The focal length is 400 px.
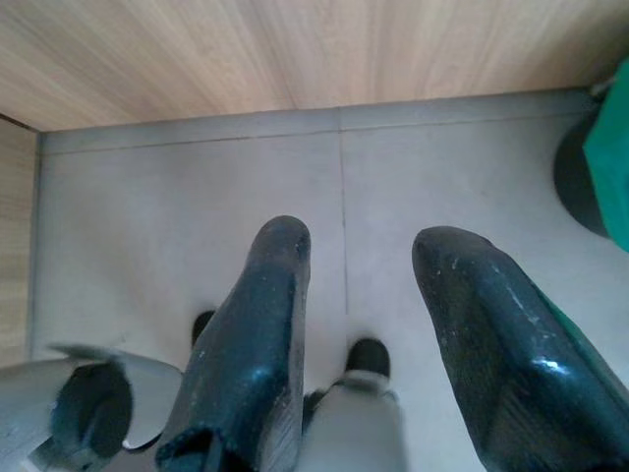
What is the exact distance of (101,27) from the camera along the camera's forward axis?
410mm

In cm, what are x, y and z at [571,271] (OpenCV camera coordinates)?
(38.8, 6.2, 59.7)

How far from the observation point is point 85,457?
11.35 inches

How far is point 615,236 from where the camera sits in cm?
47.5

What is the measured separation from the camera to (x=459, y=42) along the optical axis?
1.479 feet

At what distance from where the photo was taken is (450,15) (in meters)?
0.401

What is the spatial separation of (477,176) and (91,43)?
0.555 metres

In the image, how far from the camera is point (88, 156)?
0.715 metres

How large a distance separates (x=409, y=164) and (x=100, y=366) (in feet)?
1.664

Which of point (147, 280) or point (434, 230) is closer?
point (434, 230)

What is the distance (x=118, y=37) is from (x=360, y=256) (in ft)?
1.420

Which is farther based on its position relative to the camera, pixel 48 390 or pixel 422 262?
pixel 48 390

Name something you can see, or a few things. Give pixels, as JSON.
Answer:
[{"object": "floor", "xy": [197, 187]}]

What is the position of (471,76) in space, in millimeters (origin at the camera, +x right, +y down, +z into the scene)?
(210, -210, 532)

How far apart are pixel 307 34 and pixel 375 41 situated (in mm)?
79

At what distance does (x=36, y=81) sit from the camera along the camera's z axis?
52.2 centimetres

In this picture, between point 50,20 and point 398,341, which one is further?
point 398,341

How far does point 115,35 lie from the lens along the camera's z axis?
0.426 meters
